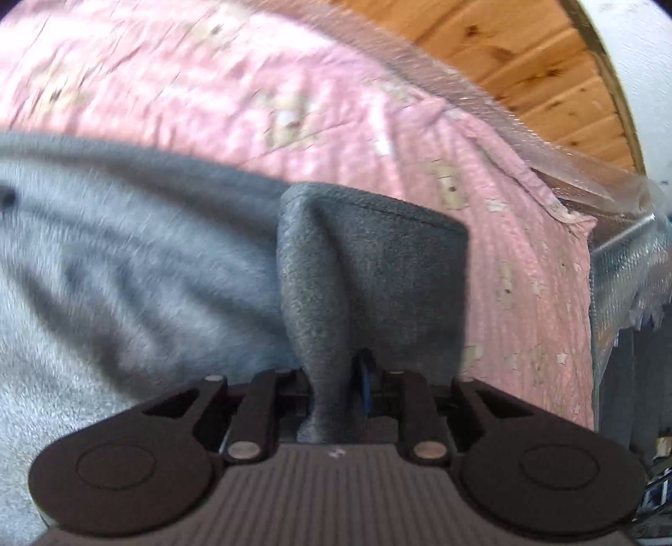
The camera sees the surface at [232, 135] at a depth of 16.8 cm.
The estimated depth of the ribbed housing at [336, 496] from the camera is 4.9 cm.
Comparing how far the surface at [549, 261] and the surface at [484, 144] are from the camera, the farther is the surface at [549, 261].
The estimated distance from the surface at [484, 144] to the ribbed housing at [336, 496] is 39.2 cm.
